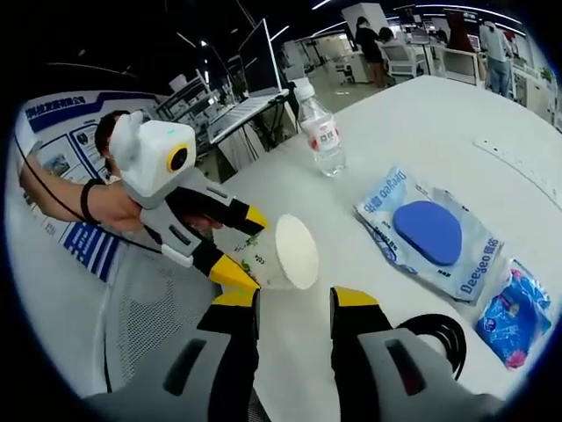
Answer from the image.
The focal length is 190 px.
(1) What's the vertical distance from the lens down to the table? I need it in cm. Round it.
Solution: 22 centimeters
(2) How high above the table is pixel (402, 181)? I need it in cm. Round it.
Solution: 2 centimeters
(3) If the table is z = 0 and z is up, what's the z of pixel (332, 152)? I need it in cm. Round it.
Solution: 5 centimeters
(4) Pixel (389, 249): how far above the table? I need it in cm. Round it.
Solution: 0 centimeters
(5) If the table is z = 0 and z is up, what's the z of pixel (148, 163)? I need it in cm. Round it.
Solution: 22 centimeters
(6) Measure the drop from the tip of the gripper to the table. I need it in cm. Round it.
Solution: 10 centimeters
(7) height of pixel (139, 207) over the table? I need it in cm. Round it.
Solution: 19 centimeters
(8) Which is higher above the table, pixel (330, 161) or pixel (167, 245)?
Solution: pixel (167, 245)
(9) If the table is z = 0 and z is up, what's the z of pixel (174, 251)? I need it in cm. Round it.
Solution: 15 centimeters
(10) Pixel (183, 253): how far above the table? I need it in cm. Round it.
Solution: 14 centimeters
